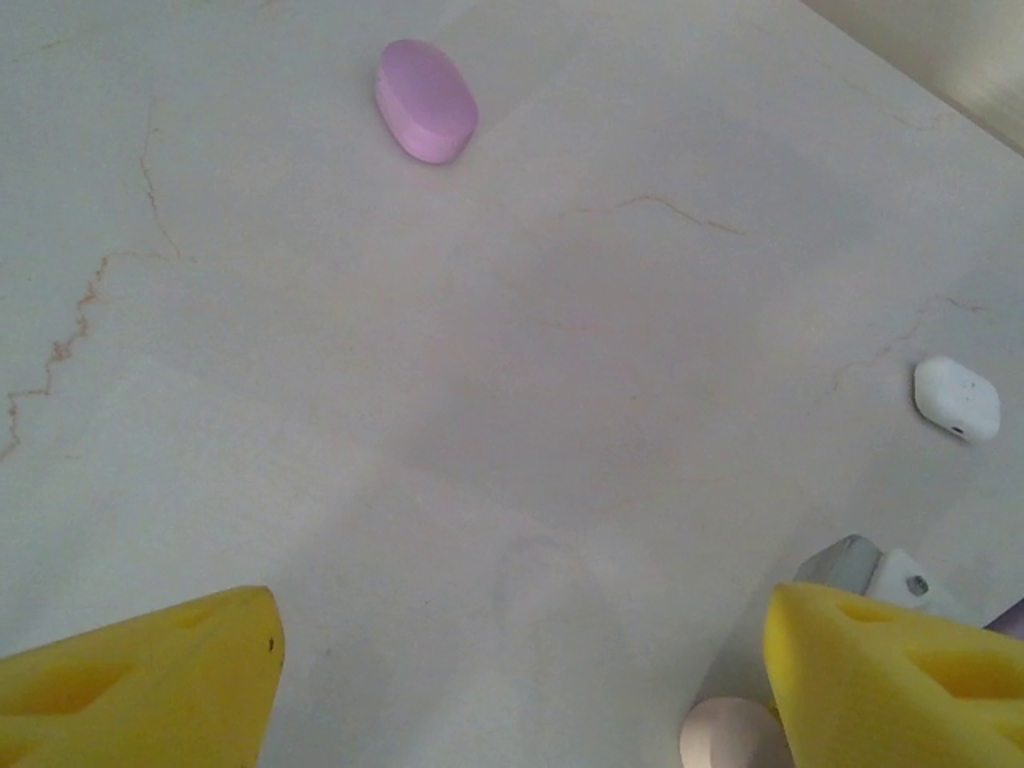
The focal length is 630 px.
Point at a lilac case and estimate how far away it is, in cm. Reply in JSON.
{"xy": [426, 100], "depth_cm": 29.4}
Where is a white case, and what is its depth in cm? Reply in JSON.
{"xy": [957, 397], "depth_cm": 37.9}
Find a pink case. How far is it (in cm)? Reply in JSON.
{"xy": [728, 736], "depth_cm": 24.4}
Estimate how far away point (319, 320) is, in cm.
26.3
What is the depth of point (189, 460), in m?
0.226
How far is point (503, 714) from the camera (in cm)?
23.7
